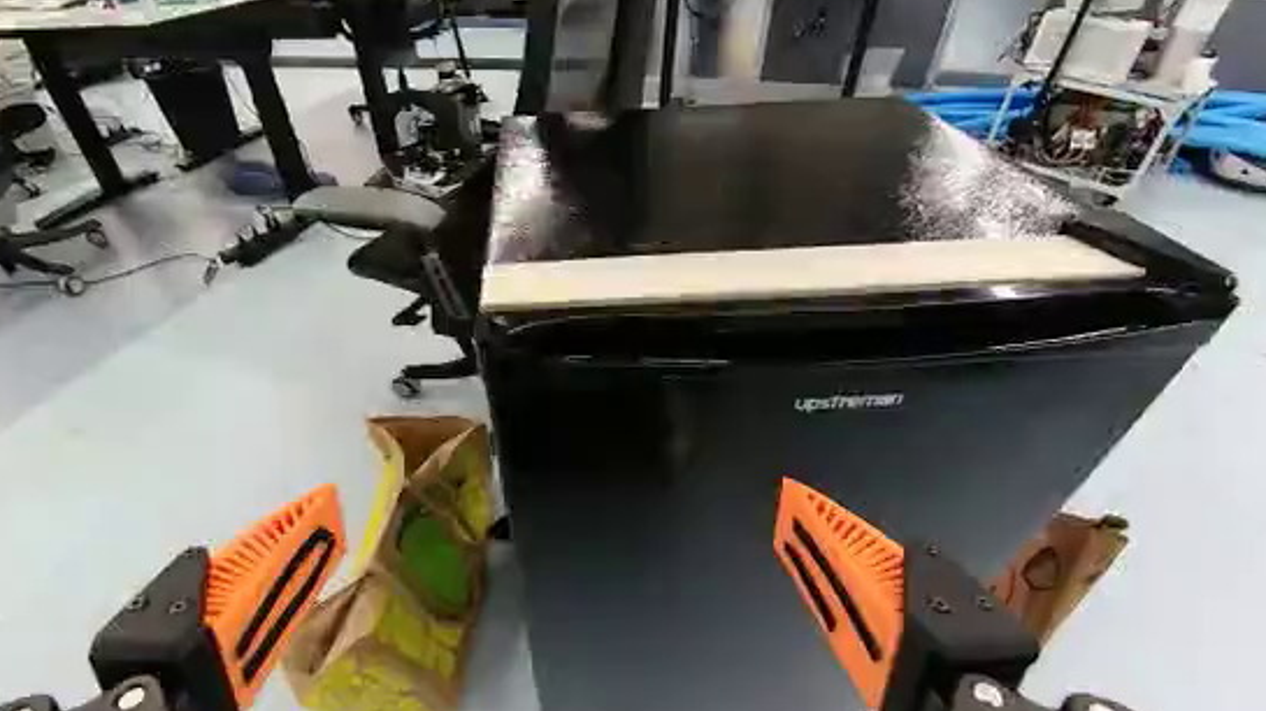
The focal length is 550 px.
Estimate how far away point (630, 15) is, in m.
0.743
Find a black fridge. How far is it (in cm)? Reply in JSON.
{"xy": [684, 572], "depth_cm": 48.9}
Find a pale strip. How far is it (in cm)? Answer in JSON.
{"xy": [809, 275], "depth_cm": 34.7}
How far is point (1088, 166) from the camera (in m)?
2.071
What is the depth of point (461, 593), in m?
0.961
